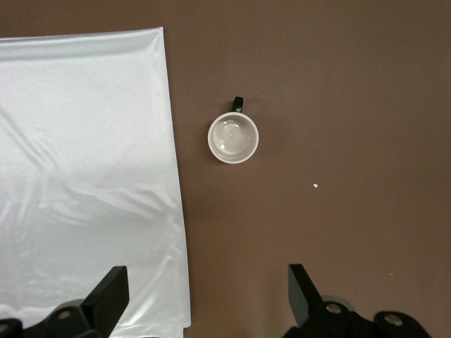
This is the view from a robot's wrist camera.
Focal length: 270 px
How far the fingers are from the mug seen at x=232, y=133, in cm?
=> 44.4
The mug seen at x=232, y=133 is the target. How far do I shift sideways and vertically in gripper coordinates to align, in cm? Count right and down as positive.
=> (2.7, -8.9)
